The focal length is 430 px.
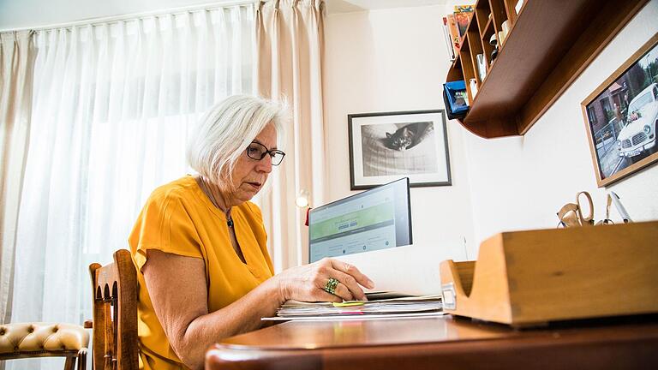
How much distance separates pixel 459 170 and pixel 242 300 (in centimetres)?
194

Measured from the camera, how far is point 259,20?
2709mm

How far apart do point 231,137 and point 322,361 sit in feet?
3.16

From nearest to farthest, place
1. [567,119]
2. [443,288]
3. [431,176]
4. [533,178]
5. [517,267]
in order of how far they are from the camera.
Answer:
[517,267] → [443,288] → [567,119] → [533,178] → [431,176]

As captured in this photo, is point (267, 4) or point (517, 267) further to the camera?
point (267, 4)

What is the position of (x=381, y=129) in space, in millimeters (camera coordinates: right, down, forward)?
(310, -325, 2547)

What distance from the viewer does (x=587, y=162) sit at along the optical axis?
127 cm

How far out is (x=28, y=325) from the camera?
2037 millimetres

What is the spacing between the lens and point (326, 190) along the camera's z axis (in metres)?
2.41

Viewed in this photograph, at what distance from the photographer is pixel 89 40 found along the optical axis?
9.54ft

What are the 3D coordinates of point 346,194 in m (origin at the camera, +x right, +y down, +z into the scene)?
(0.10, 0.06, 2.49)

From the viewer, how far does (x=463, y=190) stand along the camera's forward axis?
2432mm

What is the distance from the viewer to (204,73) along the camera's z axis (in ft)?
9.05

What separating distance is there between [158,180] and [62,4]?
1320 millimetres

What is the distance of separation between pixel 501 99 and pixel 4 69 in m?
3.12

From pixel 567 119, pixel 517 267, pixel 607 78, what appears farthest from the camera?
pixel 567 119

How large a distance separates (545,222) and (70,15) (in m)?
3.09

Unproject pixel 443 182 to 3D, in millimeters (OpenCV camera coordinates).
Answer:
(644, -12, 2439)

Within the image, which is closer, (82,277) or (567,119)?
(567,119)

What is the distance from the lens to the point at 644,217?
39.0 inches

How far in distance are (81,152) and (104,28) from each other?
34.4 inches

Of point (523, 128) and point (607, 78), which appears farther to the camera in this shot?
point (523, 128)

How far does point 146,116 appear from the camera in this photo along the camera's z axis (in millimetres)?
2719
